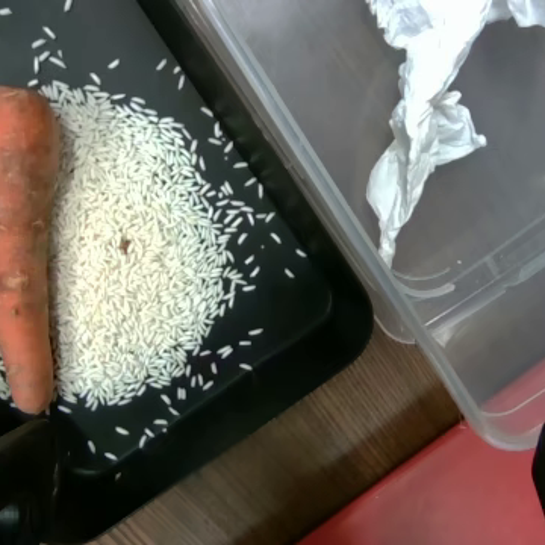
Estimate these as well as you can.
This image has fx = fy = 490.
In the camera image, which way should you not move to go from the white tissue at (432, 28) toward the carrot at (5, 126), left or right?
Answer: right
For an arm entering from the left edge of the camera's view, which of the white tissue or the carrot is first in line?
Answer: the carrot
